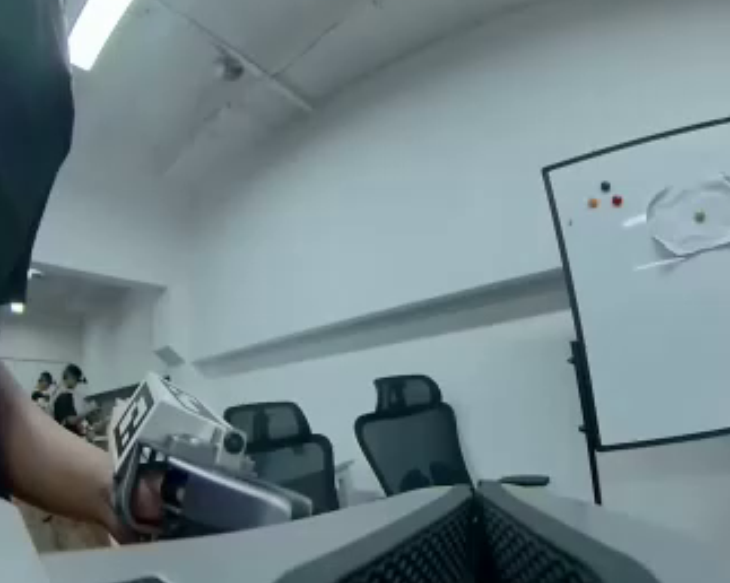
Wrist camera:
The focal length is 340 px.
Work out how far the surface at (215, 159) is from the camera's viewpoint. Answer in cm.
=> 268.7 centimeters
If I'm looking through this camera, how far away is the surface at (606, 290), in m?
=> 0.779 meters
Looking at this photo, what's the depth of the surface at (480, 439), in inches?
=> 55.6 inches
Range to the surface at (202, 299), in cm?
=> 281.4 centimeters
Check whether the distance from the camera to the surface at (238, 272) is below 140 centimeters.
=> No
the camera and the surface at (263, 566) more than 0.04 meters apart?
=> Yes
